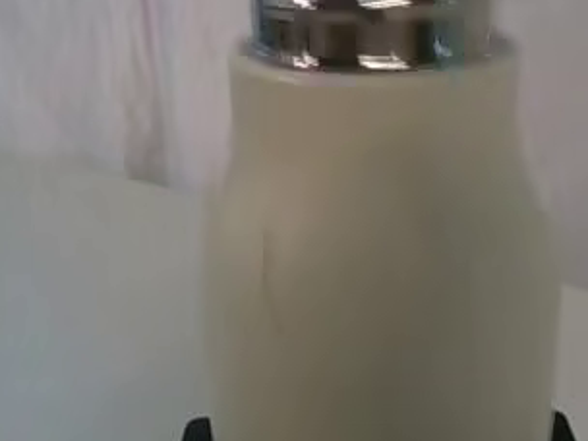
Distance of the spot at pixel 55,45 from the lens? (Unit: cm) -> 73.8 centimeters.
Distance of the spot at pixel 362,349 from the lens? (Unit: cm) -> 12.2 centimeters.
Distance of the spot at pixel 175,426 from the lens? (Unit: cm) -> 35.9 centimeters.
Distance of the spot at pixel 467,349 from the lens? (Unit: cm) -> 12.4 centimeters.
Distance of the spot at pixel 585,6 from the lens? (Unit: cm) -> 43.0 centimeters.
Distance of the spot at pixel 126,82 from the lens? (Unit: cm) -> 69.6 centimeters.
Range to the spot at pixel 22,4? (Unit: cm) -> 74.4 centimeters.
